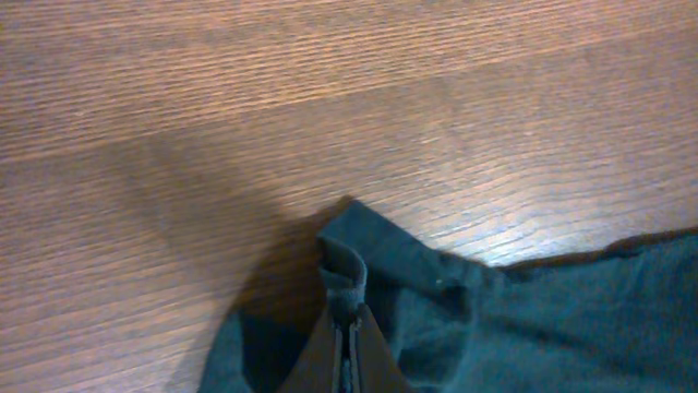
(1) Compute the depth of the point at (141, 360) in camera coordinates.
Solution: ~6 inches.
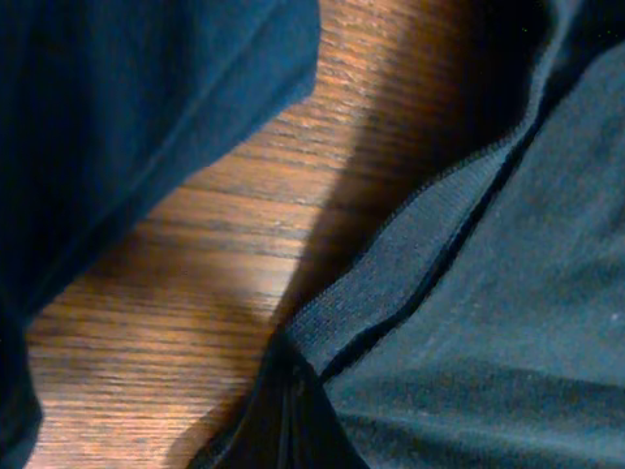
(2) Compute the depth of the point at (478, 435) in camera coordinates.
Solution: ~5 inches.
